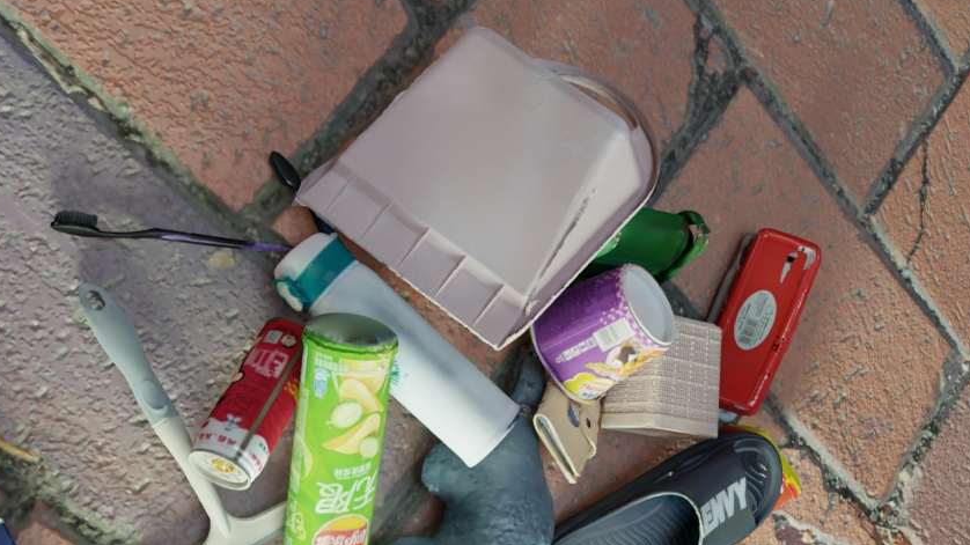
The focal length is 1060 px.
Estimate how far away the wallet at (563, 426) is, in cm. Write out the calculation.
Edges: (546, 382), (575, 483)
Real span across the line of sight ≈ 9.8 cm
Span in pixels = √((575 − 546)² + (483 − 382)²) = 105 px
Distance from the camera = focal length × real span / span in pixels = 1060 × 9.8 / 105 = 98.9 cm
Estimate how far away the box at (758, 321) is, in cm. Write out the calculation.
Edges: (790, 233), (720, 409)
Real span across the line of sight ≈ 19.9 cm
Span in pixels = √((790 − 720)² + (409 − 233)²) = 189 px
Distance from the camera = focal length × real span / span in pixels = 1060 × 19.9 / 189 = 111.6 cm
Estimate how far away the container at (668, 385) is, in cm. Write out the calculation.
Edges: (674, 315), (674, 437)
Real span across the line of sight ≈ 11.9 cm
Span in pixels = 437 − 315 = 122 px
Distance from the camera = focal length × real span / span in pixels = 1060 × 11.9 / 122 = 103.4 cm
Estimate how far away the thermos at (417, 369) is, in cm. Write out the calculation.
Edges: (288, 251), (499, 444)
Real span across the line of sight ≈ 23.4 cm
Span in pixels = √((499 − 288)² + (444 − 251)²) = 286 px
Distance from the camera = focal length × real span / span in pixels = 1060 × 23.4 / 286 = 86.7 cm
